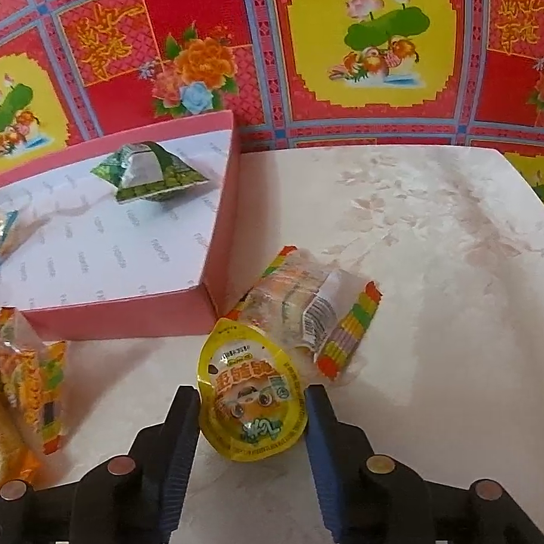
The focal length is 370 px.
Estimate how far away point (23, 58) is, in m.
0.195
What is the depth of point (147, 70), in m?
0.216
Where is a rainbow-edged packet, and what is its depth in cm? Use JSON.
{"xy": [313, 313], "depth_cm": 13.5}
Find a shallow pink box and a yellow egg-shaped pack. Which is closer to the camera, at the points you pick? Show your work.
Shallow pink box: at (56, 319), depth ≈ 15.3 cm
Yellow egg-shaped pack: at (253, 405), depth ≈ 11.1 cm
Compare the depths: 11.1 < 15.3
Closer: yellow egg-shaped pack
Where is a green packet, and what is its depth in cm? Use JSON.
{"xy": [148, 172], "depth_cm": 20.5}
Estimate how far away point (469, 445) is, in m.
0.109
